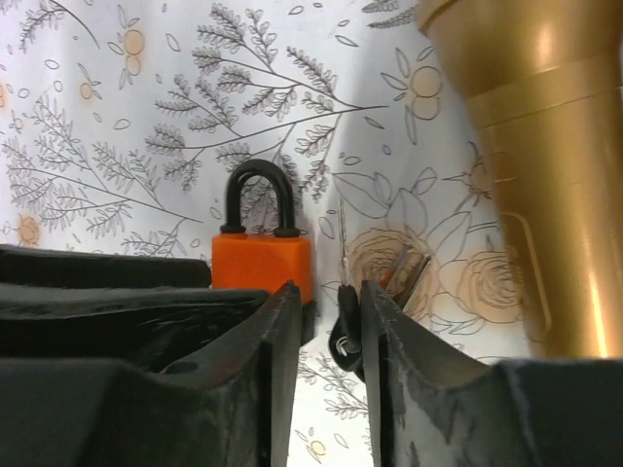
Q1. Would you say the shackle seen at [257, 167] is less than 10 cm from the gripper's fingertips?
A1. Yes.

